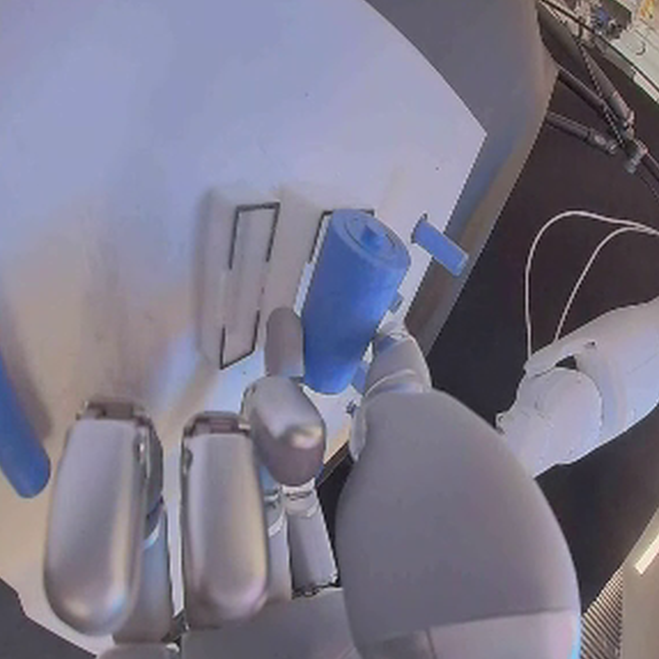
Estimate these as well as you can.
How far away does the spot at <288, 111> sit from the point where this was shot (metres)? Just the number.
0.102
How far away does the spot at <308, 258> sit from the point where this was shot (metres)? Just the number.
0.132
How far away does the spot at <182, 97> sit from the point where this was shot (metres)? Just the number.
0.073
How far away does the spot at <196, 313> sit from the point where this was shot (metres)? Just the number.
0.113
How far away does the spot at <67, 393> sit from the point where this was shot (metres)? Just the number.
0.078
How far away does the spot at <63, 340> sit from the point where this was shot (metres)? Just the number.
0.072
